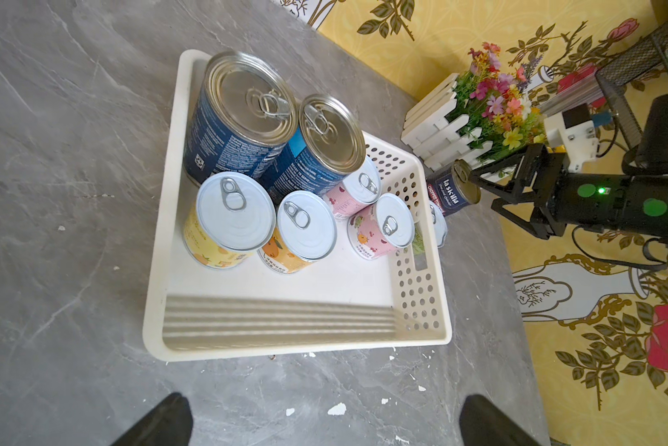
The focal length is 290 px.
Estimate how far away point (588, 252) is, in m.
0.653
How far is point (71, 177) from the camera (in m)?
0.254
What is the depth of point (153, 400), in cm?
24.4
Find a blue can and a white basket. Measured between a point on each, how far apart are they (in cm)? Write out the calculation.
Blue can: pixel (243, 120), depth ≈ 24.0 cm
White basket: pixel (351, 302), depth ≈ 39.3 cm
Offset across the image ≈ 20.2 cm
Depth offset = 39.3 - 24.0 = 15.3 cm
Total distance = sqrt(offset across the image^2 + depth offset^2) = sqrt(20.2^2 + 15.3^2) = 25.3 cm
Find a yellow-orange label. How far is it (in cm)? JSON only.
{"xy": [218, 258], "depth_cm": 27.2}
